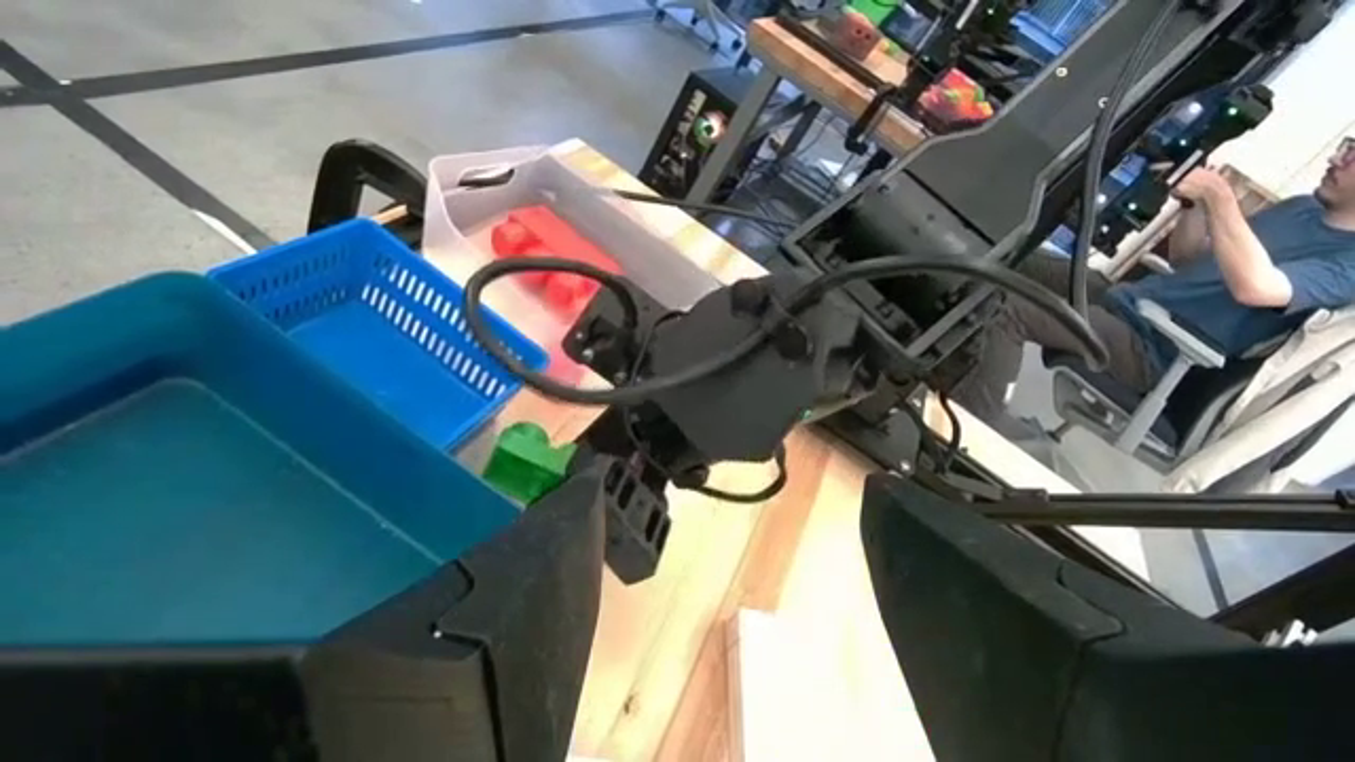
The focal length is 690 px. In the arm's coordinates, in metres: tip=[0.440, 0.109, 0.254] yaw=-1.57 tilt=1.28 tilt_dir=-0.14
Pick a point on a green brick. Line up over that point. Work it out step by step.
Green brick: pixel (521, 458)
Going straight down, the gripper lands: below the picture
Error right in the picture ~ -0.009 m
Error up in the picture ~ 0.211 m
Picture right, in the arm's axes = (cos(yaw), sin(yaw)) = (cos(-1.57), sin(-1.57)) = (0.001, -1.000)
Picture up, in the arm's axes = (-sin(yaw), cos(yaw)) = (1.000, 0.001)
Move = error right * picture right + error up * picture up = -0.009 * (0.001, -1.000) + 0.211 * (1.000, 0.001) = (0.211, 0.009) m
Target = tip + move = (0.440, 0.109) + (0.211, 0.009) = (0.651, 0.118) m
Length of the move = sqrt(0.211**2 + 0.009**2) = 0.211 m
Lined up already (within 0.02 m)? 0.211 >= 0.02, so no
